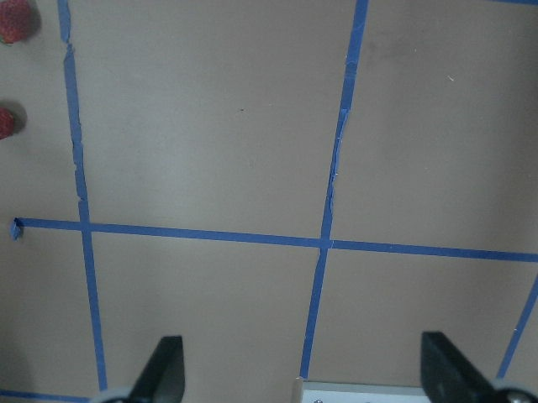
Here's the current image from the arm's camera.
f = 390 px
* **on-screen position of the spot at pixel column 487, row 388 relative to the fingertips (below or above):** below
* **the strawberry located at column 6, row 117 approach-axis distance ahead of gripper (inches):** 7.4
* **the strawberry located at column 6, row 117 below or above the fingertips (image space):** above
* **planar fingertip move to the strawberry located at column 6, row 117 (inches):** 9.6 to the left / 4.4 up
